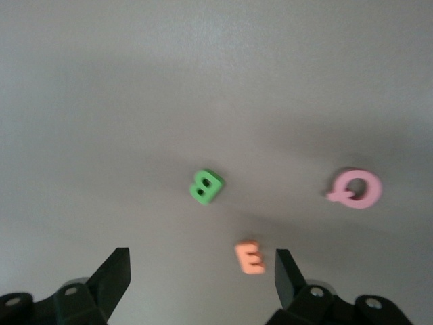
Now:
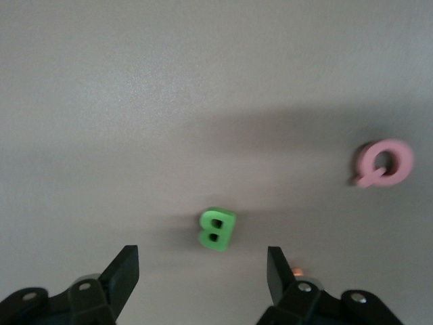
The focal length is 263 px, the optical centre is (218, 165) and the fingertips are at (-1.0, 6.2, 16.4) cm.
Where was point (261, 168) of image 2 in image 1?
[257, 155]
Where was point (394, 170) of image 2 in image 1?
[361, 197]
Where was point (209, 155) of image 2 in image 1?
[220, 128]
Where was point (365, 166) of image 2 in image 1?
[339, 184]
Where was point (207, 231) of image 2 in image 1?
[197, 185]
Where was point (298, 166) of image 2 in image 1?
[286, 164]
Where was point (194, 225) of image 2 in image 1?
[189, 176]
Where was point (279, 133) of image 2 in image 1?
[280, 132]
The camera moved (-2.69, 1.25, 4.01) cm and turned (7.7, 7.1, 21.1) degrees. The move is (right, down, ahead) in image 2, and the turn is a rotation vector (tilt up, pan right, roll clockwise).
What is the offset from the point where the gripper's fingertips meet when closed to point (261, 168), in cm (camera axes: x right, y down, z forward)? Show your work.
Match in image 1: (257, 155)
Lens distortion: small
Without the rotation = (257, 155) rotated by (-7.7, -7.1, -21.1) degrees = (225, 182)
Disparity in x = 225 - 261 = -36 px
Pixels from centre = 225 - 218 = 7 px
Depth = (focal length * move right - pixels from centre * move ahead) / disparity = (263 * (-2.69) - 7 * 4.01) / (-36) = (-707.47 - 28.07) / (-36) = -735.54 / (-36) = 20.4 cm
Right of the camera = (x - centre x) * depth / focal length = (261 - 218) * 20.4 / 263 = 3.3 cm
Down from the camera = (y - centre y) * depth / focal length = (168 - 165) * 20.4 / 263 = 0.2 cm
Offset = (right, down, depth) - fingertips = (3.3, 0.2, 20.4) - (-1.0, 6.2, 16.4) = (4.3, -6.0, 4.0) cm
Is that point where the fingertips would close? no
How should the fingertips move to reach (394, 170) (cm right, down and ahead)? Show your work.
Match in image 1: (361, 197)
Lens distortion: small
Without the rotation = (361, 197) rotated by (-7.7, -7.1, -21.1) degrees = (331, 184)
Disparity in x = 331 - 394 = -63 px
Pixels from centre = 331 - 218 = 113 px
Depth = (focal length * move right - pixels from centre * move ahead) / disparity = (263 * (-2.69) - 113 * 4.01) / (-63) = (-707.47 - 453.13) / (-63) = -1160.6 / (-63) = 18.4 cm
Right of the camera: about 12.5 cm
Down from the camera: about 0.3 cm
Offset = (right, down, depth) - fingertips = (12.5, 0.3, 18.4) - (-1.0, 6.2, 16.4) = (13.5, -5.9, 2.0) cm
Is that point where the fingertips would close? no
